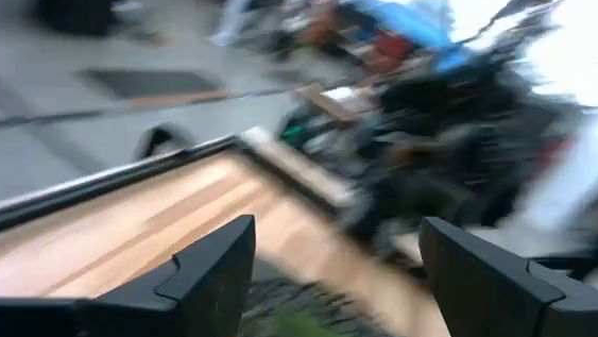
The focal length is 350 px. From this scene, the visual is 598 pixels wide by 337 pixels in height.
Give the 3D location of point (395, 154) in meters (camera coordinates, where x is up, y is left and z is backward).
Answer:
(0.017, -0.122, -0.429)

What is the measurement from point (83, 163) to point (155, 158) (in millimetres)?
1470

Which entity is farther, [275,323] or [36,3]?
[36,3]

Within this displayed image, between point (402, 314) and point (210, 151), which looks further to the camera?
point (210, 151)

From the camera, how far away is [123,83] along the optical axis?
8.952 feet

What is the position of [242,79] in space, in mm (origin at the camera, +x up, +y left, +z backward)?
(1078, 677, -4198)

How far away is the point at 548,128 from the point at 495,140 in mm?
107

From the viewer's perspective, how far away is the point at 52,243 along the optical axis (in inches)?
15.87

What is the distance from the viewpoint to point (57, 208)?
44.3 cm

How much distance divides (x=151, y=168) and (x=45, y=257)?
0.228 meters

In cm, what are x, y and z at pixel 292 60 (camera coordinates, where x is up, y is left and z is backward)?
(169.0, 9.6, -539.2)

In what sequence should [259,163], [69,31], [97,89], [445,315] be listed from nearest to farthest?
[445,315]
[259,163]
[97,89]
[69,31]

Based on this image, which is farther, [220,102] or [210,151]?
[220,102]

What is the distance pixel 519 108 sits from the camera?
1.309 feet

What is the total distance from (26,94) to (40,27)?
1.184 meters

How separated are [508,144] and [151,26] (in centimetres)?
445.8

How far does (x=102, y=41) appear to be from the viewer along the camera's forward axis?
3196 mm

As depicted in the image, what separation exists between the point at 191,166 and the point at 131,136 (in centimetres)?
176.0

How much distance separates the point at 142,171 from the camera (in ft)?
1.872

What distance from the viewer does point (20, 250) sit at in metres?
0.379

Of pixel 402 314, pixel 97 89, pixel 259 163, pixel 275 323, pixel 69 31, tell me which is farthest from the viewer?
pixel 69 31

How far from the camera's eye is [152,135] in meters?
0.658

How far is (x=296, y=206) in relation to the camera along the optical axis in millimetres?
734
